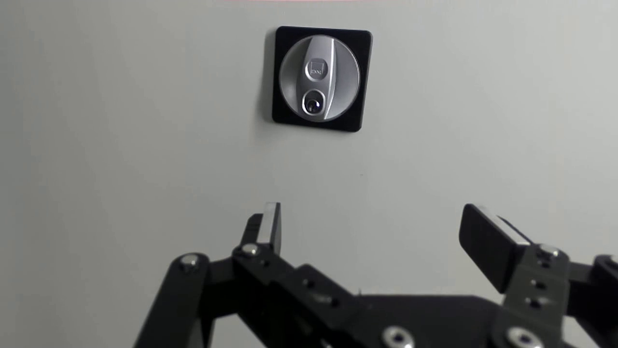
Not the length, the width: how wide is the square black plate? [centimeters] Reply in plain English. About 9.2 cm.
If I drew a straight line from the round silver metal turn-handle at pixel x=319, y=77 to the square black plate at pixel x=285, y=114, how long would it be? [centimeters] Reply in plain English. It's about 5.3 cm.
How far from the camera would you say the round silver metal turn-handle is? [centimeters] Reply in plain English. About 30.6 cm.
Distance of the smooth light-grey cabinet door from the lens? [centimeters] Reply in plain English. Roughly 31.9 cm from the viewpoint.
